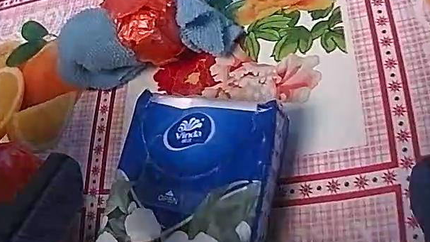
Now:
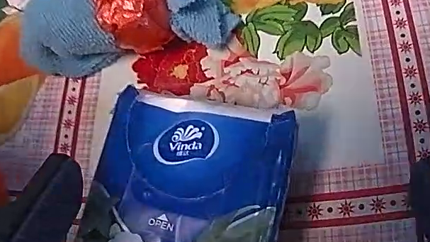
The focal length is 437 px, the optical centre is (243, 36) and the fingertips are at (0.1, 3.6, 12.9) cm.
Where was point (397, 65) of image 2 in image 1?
[378, 58]
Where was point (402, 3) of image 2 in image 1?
[383, 3]
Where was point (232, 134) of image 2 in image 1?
[226, 122]
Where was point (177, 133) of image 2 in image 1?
[182, 124]
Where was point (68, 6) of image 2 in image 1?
[95, 29]
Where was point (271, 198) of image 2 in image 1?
[257, 174]
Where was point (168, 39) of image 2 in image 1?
[179, 51]
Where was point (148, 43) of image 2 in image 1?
[162, 55]
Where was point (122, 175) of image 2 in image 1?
[138, 162]
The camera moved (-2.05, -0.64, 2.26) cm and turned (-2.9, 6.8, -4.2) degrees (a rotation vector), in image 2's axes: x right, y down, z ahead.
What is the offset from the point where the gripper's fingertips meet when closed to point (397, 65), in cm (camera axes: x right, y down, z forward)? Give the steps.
In image 1: (378, 58)
Lens distortion: small
Corrected for the turn = (378, 58) rotated by (2.9, -6.8, 4.2) degrees = (322, 43)
Disparity in x = 322 - 397 = -75 px
Pixels from centre = 322 - 243 = 79 px
Depth = (focal length * move right - pixels from centre * move ahead) / disparity = (437 * (-2.05) - 79 * 2.26) / (-75) = (-895.85 - 178.54) / (-75) = -1074.39 / (-75) = 14.3 cm
Right of the camera ~ 5.3 cm
Down from the camera ~ 1.0 cm
Offset = (right, down, depth) - fingertips = (5.3, 1.0, 14.3) - (0.1, 3.6, 12.9) = (5.2, -2.6, 1.4) cm
If I closed now, would that point be between the fingertips? no
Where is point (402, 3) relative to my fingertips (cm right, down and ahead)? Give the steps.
In image 1: (383, 3)
Lens distortion: small
Corrected for the turn = (383, 3) rotated by (2.9, -6.8, 4.2) degrees = (331, -10)
Disparity in x = 331 - 402 = -71 px
Pixels from centre = 331 - 243 = 88 px
Depth = (focal length * move right - pixels from centre * move ahead) / disparity = (437 * (-2.05) - 88 * 2.26) / (-71) = (-895.85 - 198.88) / (-71) = -1094.73 / (-71) = 15.4 cm
Right of the camera ~ 5.9 cm
Down from the camera ~ -1.2 cm
Offset = (right, down, depth) - fingertips = (5.9, -1.2, 15.4) - (0.1, 3.6, 12.9) = (5.8, -4.8, 2.5) cm
If I closed now, would that point be between the fingertips? no
